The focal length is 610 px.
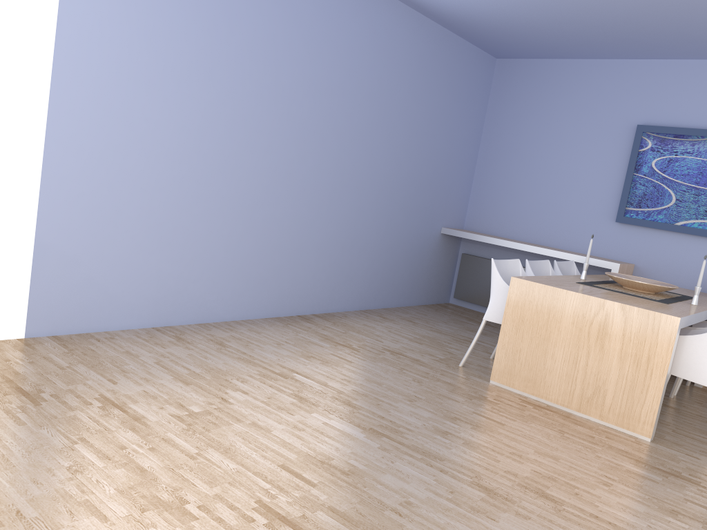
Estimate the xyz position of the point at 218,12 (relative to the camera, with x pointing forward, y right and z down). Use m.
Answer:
(3.85, -0.85, -1.59)

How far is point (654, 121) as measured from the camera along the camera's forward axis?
5562mm

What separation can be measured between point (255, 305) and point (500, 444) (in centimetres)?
225

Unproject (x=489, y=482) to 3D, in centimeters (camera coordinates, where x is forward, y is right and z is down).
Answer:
(257, 57, 91)

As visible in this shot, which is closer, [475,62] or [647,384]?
[647,384]

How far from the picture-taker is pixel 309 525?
2.03 meters

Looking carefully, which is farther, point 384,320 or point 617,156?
point 617,156

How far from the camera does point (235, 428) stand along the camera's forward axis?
8.76 ft

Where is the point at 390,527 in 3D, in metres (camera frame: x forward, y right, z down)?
(2.10, 0.13, 0.90)

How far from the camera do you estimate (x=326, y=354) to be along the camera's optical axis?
4.04 m

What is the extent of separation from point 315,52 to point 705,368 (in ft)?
10.8

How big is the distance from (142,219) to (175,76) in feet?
2.92

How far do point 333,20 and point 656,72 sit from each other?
305cm

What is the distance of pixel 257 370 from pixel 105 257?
44.5 inches

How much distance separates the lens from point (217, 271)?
428cm

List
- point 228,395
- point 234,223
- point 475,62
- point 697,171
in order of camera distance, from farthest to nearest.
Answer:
point 475,62
point 697,171
point 234,223
point 228,395

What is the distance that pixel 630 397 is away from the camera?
3481 mm

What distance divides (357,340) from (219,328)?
1.01 meters

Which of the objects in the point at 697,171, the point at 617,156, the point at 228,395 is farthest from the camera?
the point at 617,156

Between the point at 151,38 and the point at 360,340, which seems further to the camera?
the point at 360,340

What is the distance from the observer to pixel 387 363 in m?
4.08

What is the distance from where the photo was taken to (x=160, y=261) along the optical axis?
3.91 meters

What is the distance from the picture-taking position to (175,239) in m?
3.96
